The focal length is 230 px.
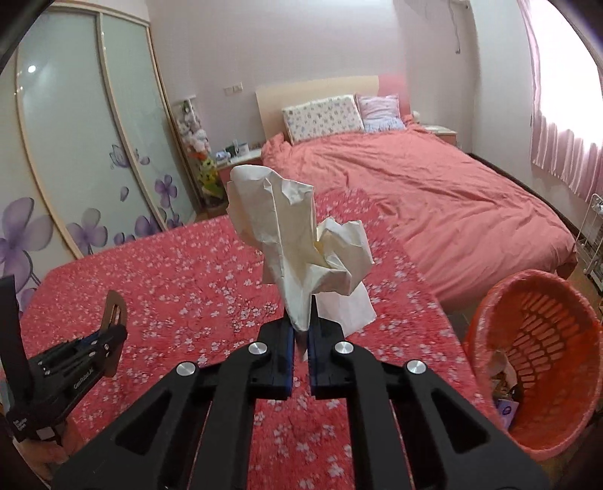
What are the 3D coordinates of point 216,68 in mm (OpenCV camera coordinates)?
(-782, -1621, 1571)

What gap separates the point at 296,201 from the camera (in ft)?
0.356

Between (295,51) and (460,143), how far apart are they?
217.7cm

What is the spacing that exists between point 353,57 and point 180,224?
2.229 meters

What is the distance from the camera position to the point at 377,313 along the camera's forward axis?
23.5cm

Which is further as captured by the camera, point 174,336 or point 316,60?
point 316,60

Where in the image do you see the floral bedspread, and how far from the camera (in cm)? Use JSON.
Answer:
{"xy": [188, 286], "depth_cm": 31.8}

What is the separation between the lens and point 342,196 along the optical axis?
17.77 inches

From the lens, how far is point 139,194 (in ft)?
4.351

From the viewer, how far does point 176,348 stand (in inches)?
9.19

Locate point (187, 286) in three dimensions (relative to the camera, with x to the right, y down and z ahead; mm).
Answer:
(-174, 62, 319)

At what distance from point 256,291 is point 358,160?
48.79 inches

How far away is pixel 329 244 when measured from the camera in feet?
0.397

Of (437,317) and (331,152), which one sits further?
(331,152)

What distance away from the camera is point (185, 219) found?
1.946 m

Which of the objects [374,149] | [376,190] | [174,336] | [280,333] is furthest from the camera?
[374,149]

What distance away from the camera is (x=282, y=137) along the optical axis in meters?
1.838

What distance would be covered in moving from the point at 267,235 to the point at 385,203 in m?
0.856

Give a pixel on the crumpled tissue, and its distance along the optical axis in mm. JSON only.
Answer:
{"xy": [297, 245], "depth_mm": 112}
